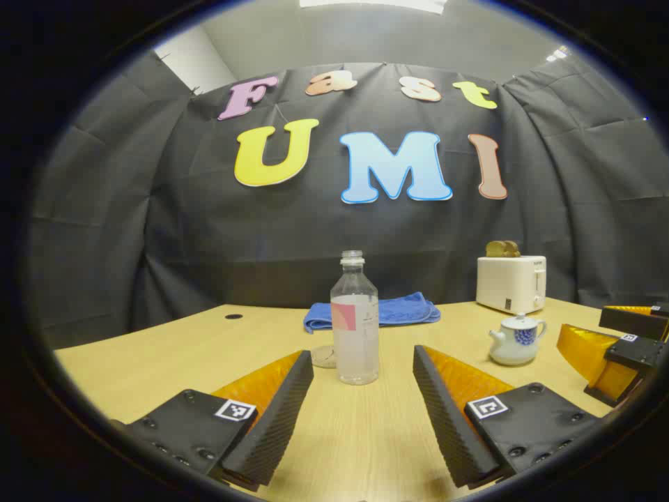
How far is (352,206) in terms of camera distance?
2.343 feet

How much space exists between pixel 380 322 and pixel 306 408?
0.344 m

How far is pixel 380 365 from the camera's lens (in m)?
0.328

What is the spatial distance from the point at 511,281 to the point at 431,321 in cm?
24.8

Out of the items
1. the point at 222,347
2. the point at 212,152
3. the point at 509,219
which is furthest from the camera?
the point at 212,152

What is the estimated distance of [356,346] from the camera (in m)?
0.268

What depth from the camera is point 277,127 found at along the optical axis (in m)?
0.774

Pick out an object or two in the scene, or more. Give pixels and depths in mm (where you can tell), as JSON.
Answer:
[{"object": "table", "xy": [189, 349], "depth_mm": 376}, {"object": "teapot", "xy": [516, 339], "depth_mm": 214}, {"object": "clear coaster", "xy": [324, 355]}, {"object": "folded blue towel", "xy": [405, 311], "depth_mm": 555}]

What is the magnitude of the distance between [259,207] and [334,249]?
0.325 m

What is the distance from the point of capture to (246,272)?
775 mm

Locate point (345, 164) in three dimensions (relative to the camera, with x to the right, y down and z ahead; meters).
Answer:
(0.032, -0.341, 0.726)

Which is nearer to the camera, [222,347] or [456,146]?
[222,347]

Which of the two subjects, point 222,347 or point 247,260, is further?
point 247,260

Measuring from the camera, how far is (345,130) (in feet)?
2.396

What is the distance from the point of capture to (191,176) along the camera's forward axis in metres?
0.811

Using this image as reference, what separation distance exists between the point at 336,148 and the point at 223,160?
49.1 centimetres

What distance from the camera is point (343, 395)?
0.247 meters

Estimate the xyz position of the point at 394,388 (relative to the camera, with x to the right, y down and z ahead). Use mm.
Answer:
(80, 220, 251)
